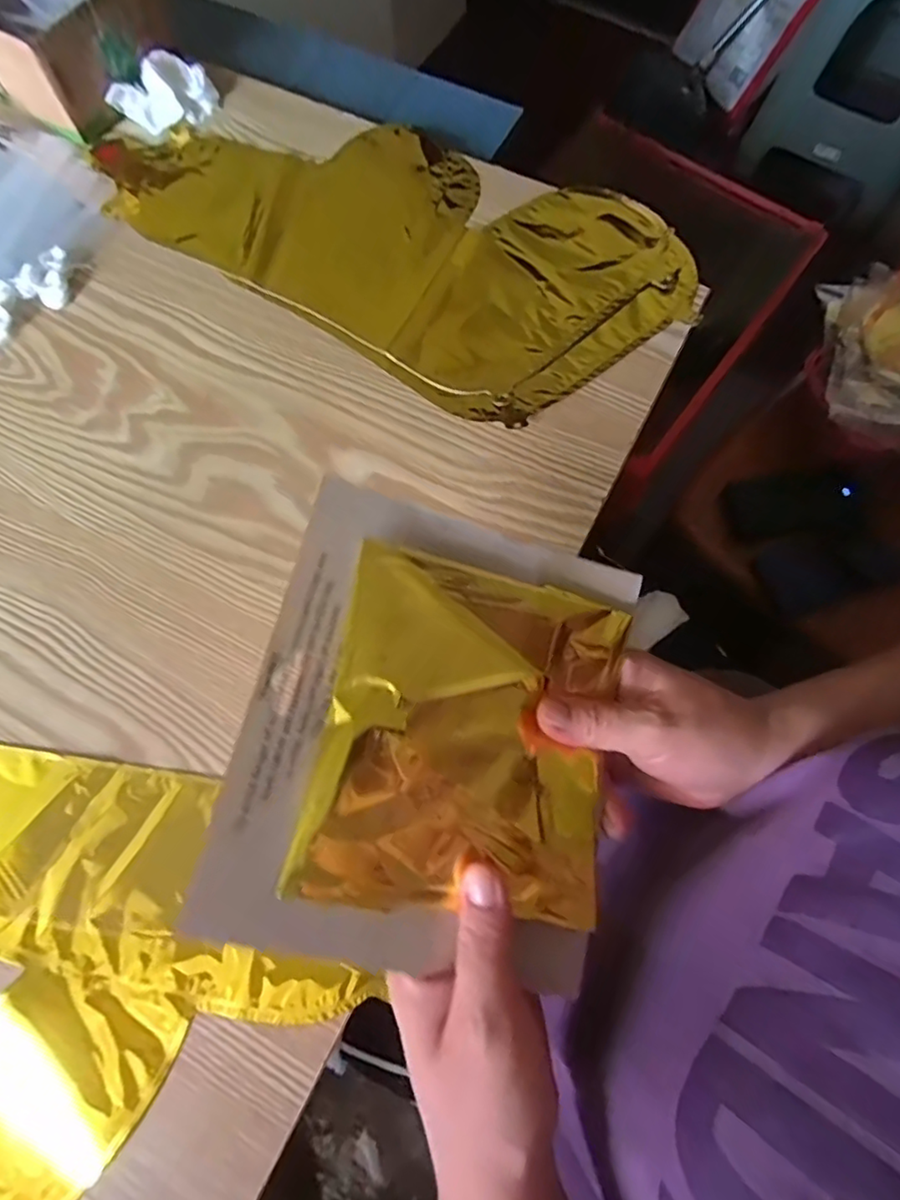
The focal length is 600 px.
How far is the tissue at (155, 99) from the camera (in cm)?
48.1
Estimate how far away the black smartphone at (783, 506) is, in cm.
71.7
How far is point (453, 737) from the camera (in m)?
0.256
